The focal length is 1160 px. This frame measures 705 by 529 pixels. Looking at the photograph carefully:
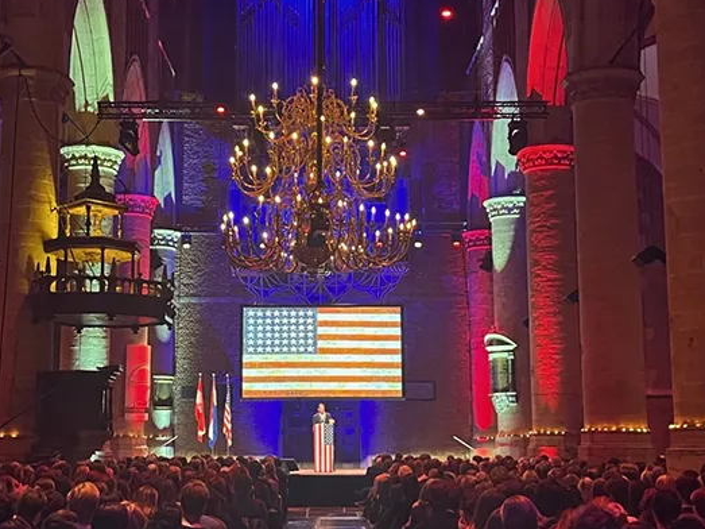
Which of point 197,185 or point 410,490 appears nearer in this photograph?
point 410,490

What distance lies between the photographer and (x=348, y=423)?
96.6 ft

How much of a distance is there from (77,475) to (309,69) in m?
20.4

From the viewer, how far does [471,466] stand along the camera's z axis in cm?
1416

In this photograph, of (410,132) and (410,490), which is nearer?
(410,490)

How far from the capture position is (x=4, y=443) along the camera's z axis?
1513 centimetres

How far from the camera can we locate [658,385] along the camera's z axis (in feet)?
88.8

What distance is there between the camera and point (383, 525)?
12.5 meters

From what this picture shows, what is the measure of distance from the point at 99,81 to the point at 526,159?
24.7 ft

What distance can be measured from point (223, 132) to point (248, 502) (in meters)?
19.9

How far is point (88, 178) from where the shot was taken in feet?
60.3

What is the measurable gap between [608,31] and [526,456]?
7.52m

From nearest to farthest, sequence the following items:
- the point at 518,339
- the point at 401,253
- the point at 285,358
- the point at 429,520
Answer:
the point at 429,520 → the point at 401,253 → the point at 518,339 → the point at 285,358

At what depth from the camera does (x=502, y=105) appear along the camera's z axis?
733 inches

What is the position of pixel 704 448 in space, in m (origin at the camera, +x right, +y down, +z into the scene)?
(3.36, 1.76, 11.12)

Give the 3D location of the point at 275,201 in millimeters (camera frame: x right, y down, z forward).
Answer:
(-1124, -917, 16882)

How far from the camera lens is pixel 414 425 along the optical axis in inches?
1164

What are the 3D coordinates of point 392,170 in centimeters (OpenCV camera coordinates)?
(59, -137, 1688)

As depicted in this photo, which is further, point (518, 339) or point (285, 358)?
point (285, 358)

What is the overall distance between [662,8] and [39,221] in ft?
28.7

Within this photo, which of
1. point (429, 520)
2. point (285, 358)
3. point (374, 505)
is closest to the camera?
point (429, 520)

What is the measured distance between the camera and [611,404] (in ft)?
50.4

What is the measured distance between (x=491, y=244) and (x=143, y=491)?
20.6m
